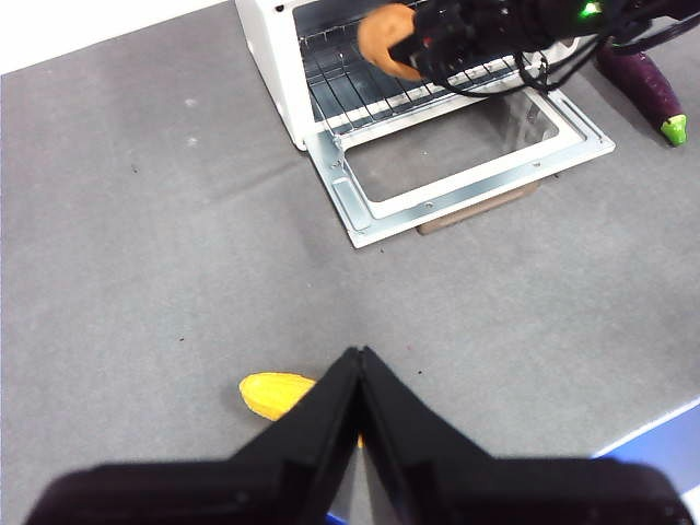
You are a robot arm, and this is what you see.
shift to point the gripper at the potato at 385,42: right 0.026 meters, up 0.103 meters
the potato at 385,42 ahead of fingertips along the approach axis: 0.426 meters
